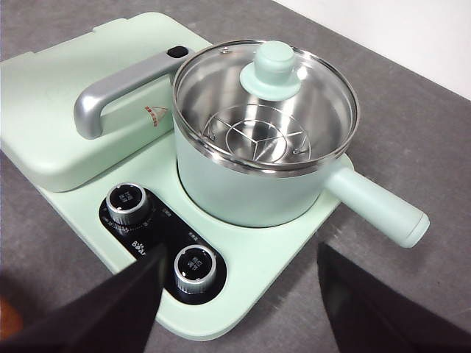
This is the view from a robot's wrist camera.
From the image, the width of the lid at x=270, y=123 is estimated at 10.1 cm.
The longest side of the lid at x=270, y=123 is approximately 15.4 cm.
